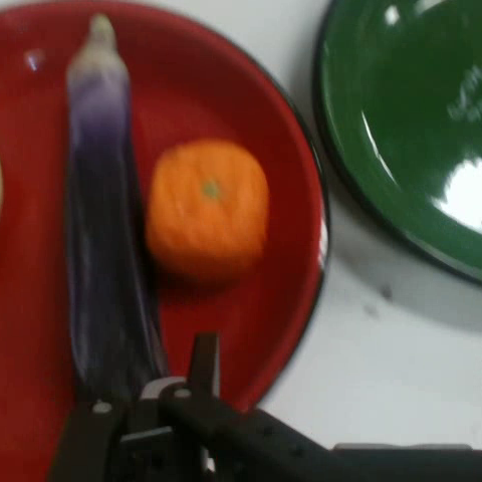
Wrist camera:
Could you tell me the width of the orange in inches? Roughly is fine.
about 2 inches
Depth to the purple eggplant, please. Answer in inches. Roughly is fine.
about 10 inches
